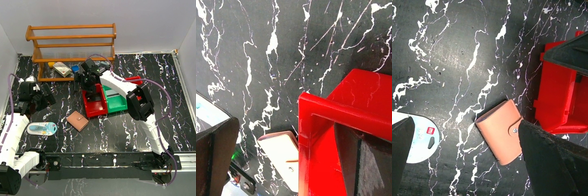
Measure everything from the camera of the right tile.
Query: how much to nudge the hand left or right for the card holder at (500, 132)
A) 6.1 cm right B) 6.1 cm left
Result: A
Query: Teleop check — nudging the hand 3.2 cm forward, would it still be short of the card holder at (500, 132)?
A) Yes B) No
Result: A
